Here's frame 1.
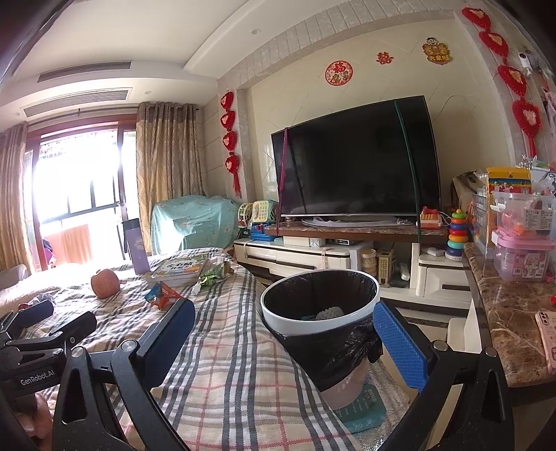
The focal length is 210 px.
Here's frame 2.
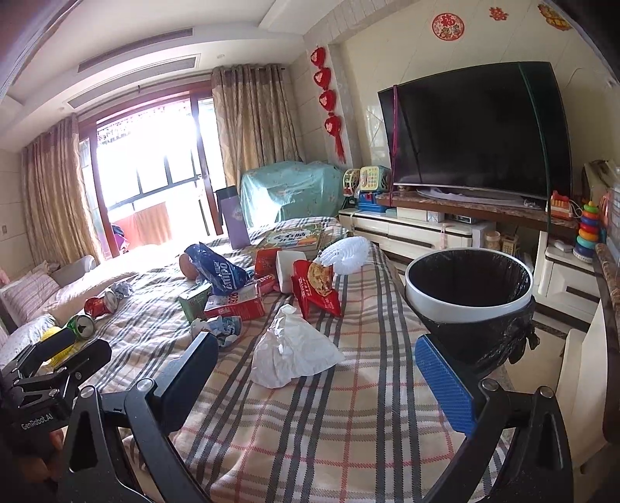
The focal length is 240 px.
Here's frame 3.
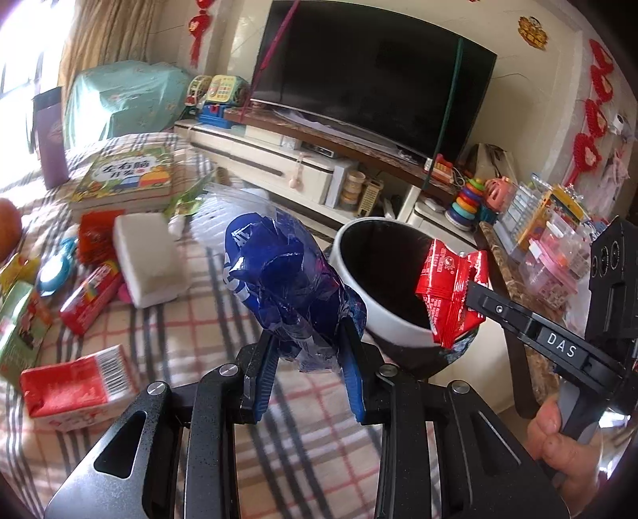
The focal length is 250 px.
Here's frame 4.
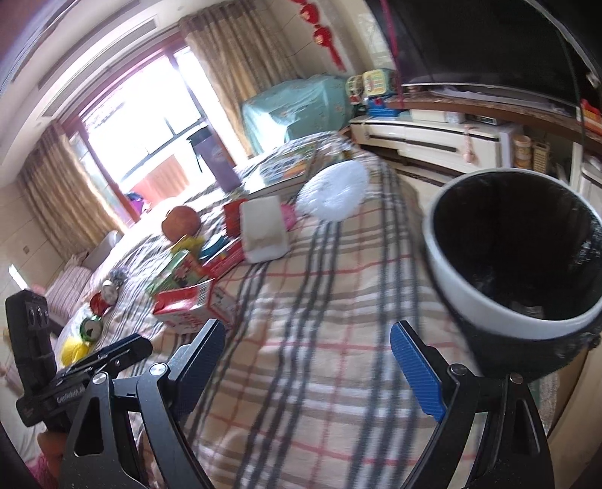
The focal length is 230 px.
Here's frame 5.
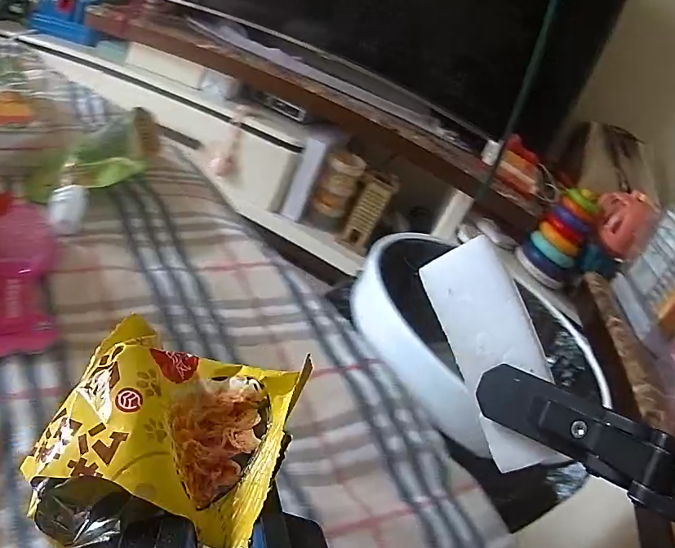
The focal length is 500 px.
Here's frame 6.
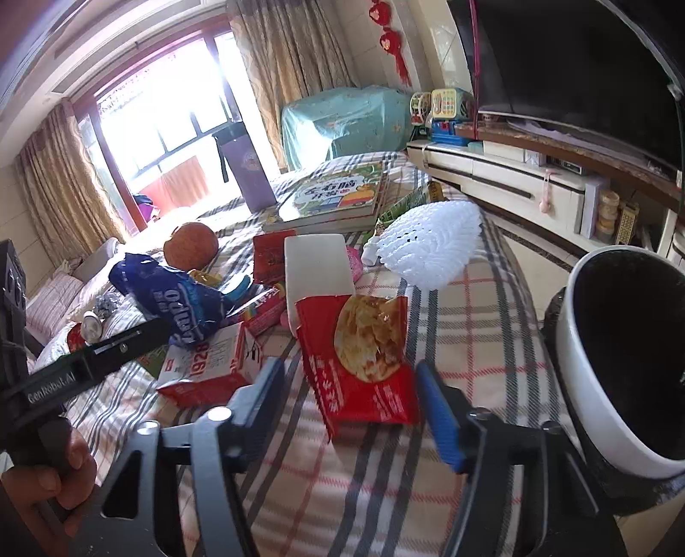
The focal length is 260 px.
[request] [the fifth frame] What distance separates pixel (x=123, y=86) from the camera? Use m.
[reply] 1.19 meters
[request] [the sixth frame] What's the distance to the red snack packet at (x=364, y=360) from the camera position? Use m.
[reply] 0.13 meters
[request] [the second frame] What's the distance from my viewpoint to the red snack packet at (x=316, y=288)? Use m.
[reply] 0.32 meters
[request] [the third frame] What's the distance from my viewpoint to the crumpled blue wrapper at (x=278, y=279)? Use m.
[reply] 0.08 meters
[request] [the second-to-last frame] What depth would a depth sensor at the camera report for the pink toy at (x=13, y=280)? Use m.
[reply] 0.19 meters
